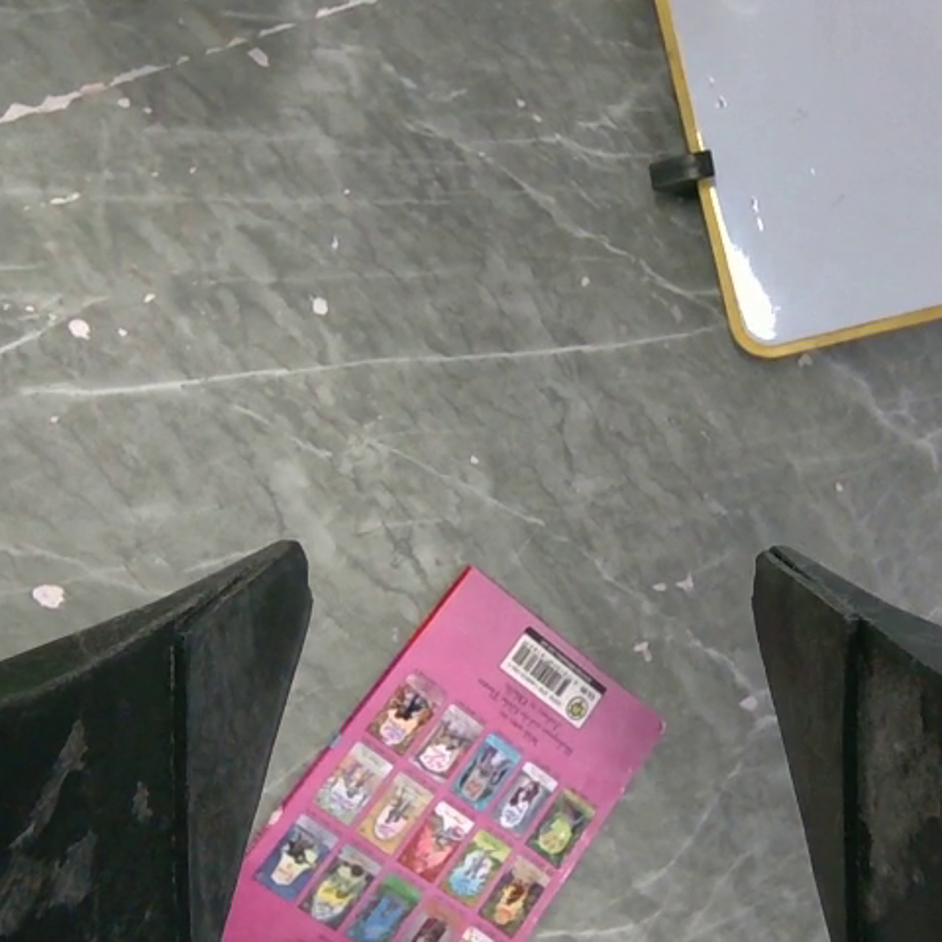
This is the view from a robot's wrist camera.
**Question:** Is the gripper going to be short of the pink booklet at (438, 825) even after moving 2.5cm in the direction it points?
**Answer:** No.

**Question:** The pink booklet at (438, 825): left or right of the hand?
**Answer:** Left.

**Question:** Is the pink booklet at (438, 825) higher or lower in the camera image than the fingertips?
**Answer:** Lower.

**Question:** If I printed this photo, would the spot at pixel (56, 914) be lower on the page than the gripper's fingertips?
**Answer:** Yes.

